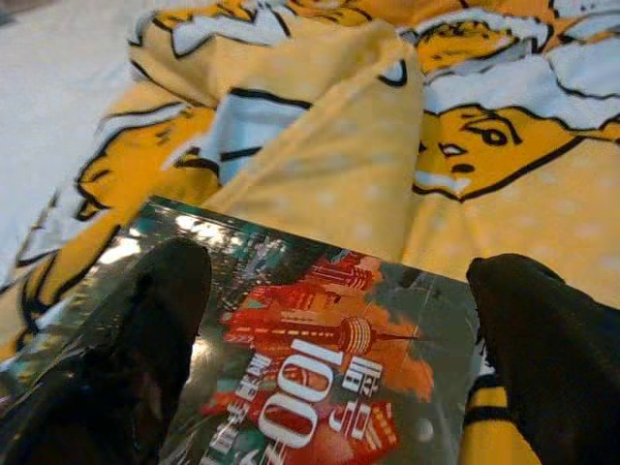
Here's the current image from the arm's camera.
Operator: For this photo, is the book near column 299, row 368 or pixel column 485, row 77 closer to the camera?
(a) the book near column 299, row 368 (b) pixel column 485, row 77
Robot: (a)
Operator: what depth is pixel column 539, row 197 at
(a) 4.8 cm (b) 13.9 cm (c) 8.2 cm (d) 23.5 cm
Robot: (d)
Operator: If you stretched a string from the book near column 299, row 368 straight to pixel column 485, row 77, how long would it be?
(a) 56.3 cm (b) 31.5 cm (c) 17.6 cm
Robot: (b)
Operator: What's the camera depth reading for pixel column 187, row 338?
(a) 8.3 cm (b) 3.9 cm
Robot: (a)
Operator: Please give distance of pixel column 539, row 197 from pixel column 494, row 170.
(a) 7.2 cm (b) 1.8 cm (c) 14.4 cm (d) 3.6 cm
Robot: (d)
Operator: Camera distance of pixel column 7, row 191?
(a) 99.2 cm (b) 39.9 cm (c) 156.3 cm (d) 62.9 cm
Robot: (b)
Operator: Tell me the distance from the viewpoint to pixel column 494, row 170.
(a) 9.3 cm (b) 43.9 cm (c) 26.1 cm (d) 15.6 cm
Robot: (c)
